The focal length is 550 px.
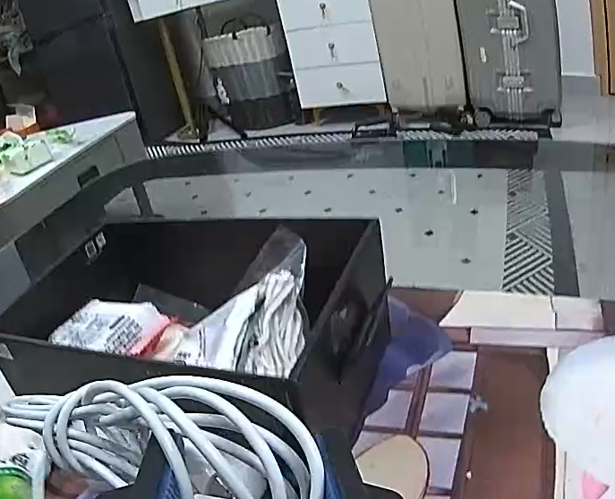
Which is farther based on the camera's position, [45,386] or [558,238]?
[558,238]

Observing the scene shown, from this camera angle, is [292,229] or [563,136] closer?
[292,229]

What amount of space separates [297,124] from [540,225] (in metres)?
1.896

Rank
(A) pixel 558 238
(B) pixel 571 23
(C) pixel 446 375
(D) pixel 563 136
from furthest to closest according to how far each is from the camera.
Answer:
(B) pixel 571 23 → (D) pixel 563 136 → (A) pixel 558 238 → (C) pixel 446 375

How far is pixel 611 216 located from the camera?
1.383ft

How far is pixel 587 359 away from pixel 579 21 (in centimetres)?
227.8

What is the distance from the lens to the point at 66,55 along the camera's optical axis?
2286mm

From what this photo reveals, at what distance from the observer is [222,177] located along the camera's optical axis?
0.667 meters

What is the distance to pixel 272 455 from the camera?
11.9cm

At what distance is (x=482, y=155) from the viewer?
555 millimetres

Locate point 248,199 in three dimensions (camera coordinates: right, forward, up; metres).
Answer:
(-0.064, 0.604, 0.055)

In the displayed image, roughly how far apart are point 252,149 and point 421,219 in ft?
0.924

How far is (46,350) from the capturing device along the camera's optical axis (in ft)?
0.747

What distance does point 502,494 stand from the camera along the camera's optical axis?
20.5cm

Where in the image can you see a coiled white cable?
(183,444)

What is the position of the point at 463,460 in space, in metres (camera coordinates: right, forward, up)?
(0.071, 0.225, -0.091)

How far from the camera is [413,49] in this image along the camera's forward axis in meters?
1.875

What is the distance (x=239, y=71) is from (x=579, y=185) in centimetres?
191.9
